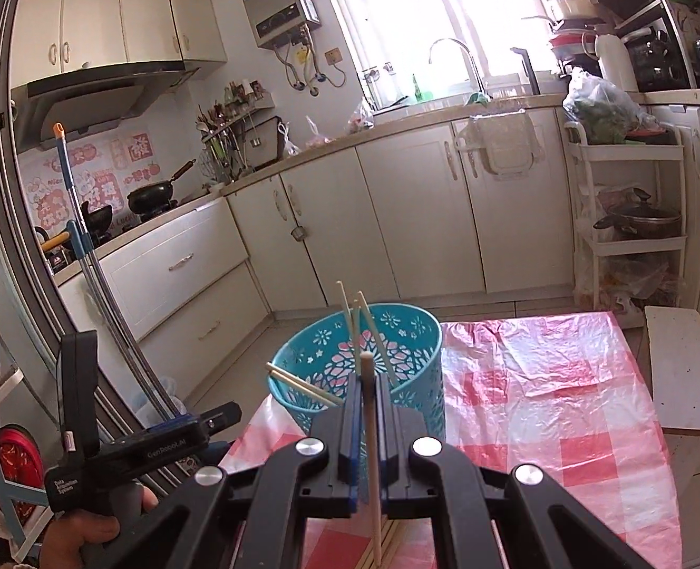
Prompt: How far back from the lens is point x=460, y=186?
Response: 42.1 inches, roughly.

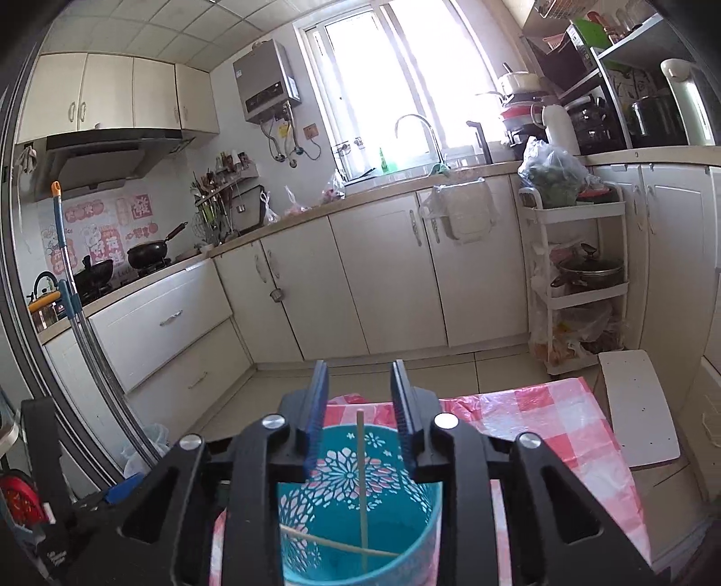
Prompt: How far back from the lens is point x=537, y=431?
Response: 10.9 inches, roughly.

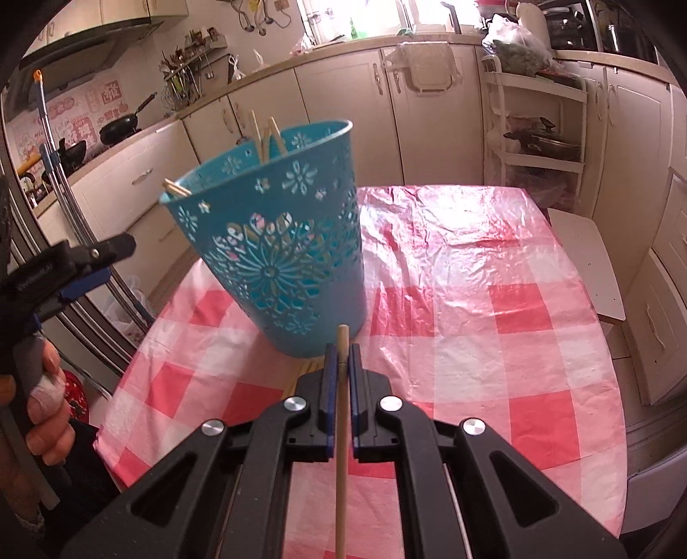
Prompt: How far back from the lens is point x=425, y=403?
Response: 6.5 inches, roughly.

